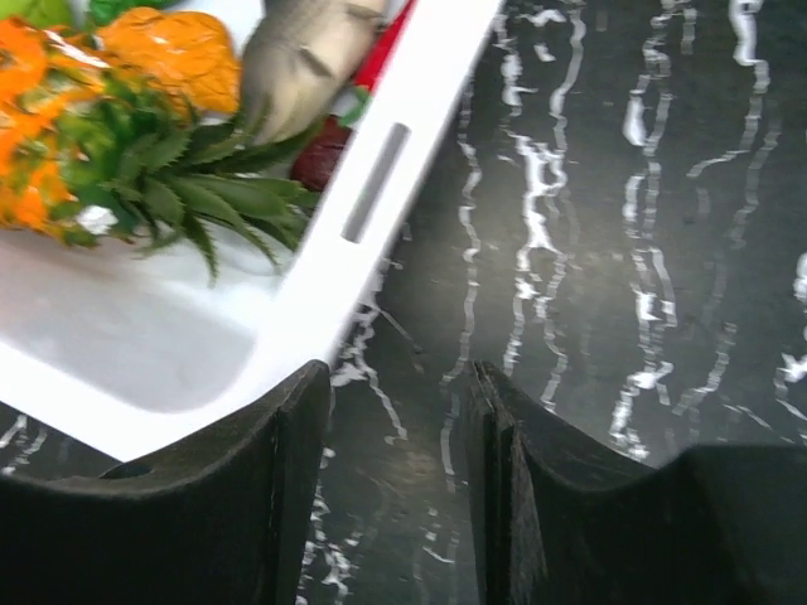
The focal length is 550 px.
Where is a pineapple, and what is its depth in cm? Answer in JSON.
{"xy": [61, 148], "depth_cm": 22.2}
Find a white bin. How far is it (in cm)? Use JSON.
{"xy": [131, 314], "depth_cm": 25.3}
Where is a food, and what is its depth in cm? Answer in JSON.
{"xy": [177, 43], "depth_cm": 29.1}
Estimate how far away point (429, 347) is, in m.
0.304
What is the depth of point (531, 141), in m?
0.302
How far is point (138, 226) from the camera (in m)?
0.262
